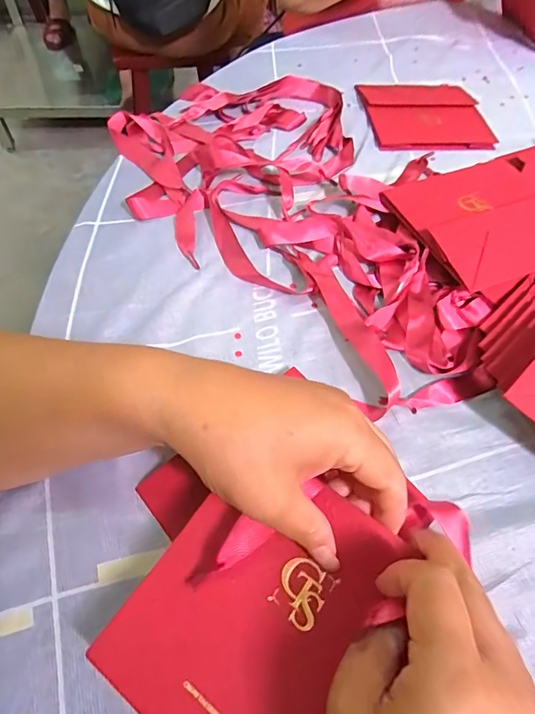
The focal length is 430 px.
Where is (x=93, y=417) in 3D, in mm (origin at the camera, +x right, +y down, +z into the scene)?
(-88, 30, 217)

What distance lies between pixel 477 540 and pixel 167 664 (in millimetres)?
195

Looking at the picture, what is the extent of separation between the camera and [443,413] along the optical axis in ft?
1.05

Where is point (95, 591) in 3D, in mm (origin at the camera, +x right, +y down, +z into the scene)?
(-99, 135, 249)

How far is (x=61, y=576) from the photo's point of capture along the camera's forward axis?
0.25 metres

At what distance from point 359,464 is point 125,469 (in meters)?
0.16

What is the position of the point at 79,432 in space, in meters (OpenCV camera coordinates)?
(-0.099, 0.040, 0.227)

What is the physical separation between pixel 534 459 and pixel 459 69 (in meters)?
0.56

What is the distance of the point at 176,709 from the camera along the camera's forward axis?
0.664ft

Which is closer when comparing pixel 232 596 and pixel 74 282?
pixel 232 596

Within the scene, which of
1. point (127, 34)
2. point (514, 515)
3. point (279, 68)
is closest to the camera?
point (514, 515)

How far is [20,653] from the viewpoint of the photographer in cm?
23.3

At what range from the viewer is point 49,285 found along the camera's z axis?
1.203 ft

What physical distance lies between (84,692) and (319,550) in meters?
0.14

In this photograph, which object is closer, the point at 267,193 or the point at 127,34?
the point at 267,193

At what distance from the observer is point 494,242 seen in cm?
37.2

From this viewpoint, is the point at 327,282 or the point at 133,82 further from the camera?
the point at 133,82

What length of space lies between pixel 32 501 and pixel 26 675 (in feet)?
0.30

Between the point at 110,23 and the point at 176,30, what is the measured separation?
185 millimetres

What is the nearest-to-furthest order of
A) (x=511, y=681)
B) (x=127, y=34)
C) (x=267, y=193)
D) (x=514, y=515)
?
1. (x=511, y=681)
2. (x=514, y=515)
3. (x=267, y=193)
4. (x=127, y=34)

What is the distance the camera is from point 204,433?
18.8cm

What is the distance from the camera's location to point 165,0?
3.560ft

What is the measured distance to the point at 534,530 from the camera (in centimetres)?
27.8
